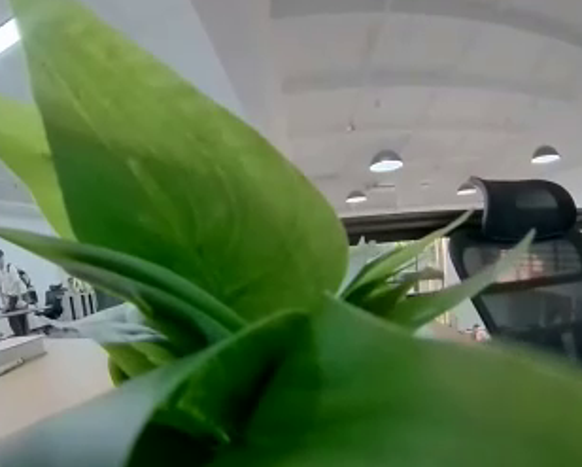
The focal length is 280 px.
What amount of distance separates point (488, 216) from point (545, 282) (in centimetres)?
20.7

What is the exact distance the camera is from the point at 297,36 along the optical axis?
11.094ft

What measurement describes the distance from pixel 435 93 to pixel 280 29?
280.7 cm

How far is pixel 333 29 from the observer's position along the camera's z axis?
327.3 cm

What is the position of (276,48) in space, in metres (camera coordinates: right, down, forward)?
(-0.170, -2.450, 3.539)

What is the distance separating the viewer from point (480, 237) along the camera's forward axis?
0.572m

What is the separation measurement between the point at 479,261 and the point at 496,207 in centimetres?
12.7

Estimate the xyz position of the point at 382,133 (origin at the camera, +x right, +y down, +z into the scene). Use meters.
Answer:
(1.837, -2.061, 5.650)

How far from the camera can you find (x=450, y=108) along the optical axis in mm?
4816

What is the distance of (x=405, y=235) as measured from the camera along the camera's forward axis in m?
0.779

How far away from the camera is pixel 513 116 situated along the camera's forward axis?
4790mm

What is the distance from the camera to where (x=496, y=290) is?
50.7 centimetres

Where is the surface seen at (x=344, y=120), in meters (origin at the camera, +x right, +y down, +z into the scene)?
(0.992, -2.123, 5.234)

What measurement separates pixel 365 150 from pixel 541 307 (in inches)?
245.74

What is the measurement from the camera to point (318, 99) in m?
4.635

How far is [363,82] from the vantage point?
168.07 inches
